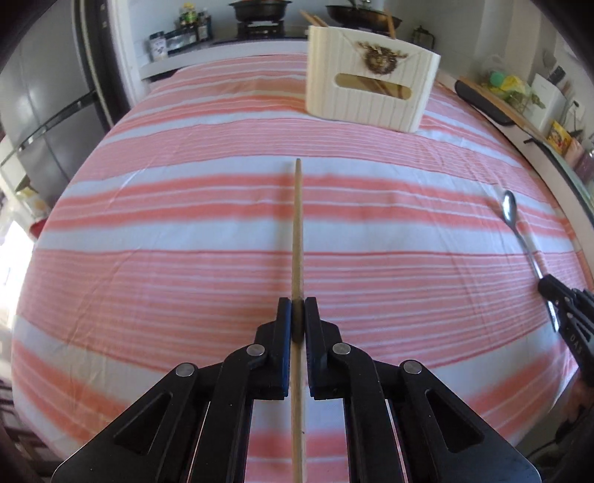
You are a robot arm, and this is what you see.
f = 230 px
1. What's the depth to point column 235, row 168?
A) 42.8 cm B) 9.2 cm C) 19.8 cm
C)
2. Which of these two is further from the camera: point column 276, row 205, point column 329, row 400?
A) point column 329, row 400 B) point column 276, row 205
B)
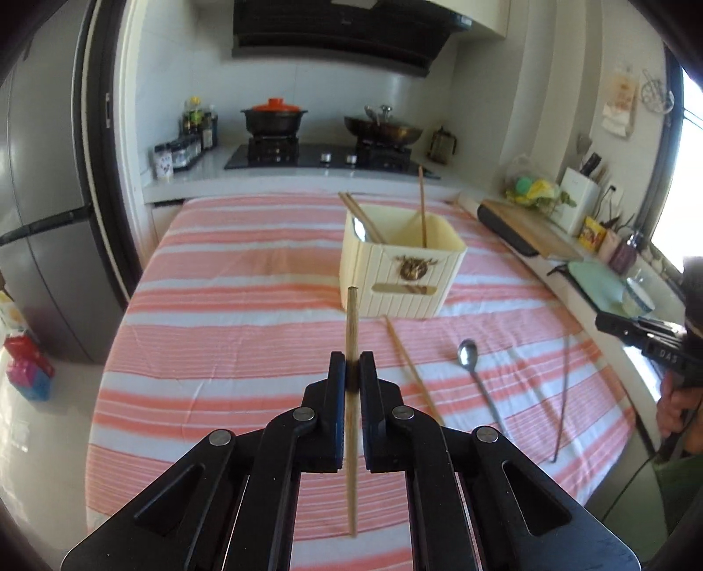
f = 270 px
3. What's the depth to point column 397, row 164?
A) 152.6 cm B) 243.5 cm C) 95.7 cm D) 388.6 cm
C)
4. Which of these two is further from the camera: point column 193, row 112, point column 438, row 133?
A) point column 438, row 133 B) point column 193, row 112
A)
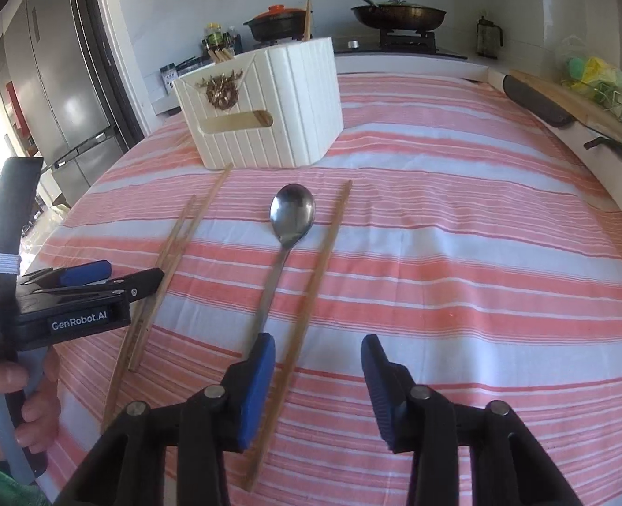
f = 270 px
5. What's the depth to point column 371, row 253?
A) 8.6 cm B) 12.3 cm C) 17.6 cm D) 6.0 cm
C)
6. Which of these two is further from the camera: point column 491, row 241, point column 310, row 55?
A) point column 310, row 55 B) point column 491, row 241
A)
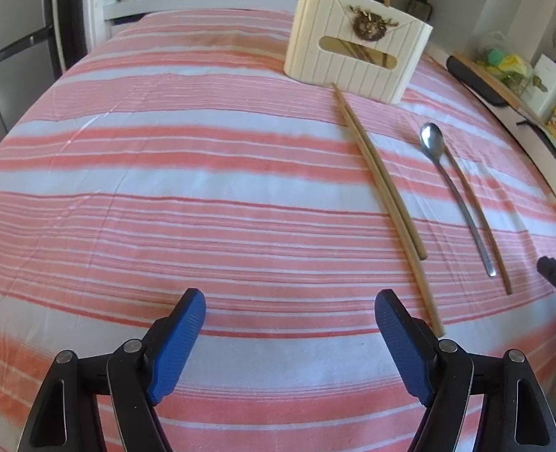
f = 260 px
7. What's the depth to point column 470, row 348?
A) 12.5 cm B) 7.9 cm
A)
8. Which of these two is further from the camera: point column 141, row 305, point column 368, row 303?
A) point column 141, row 305 B) point column 368, row 303
B)
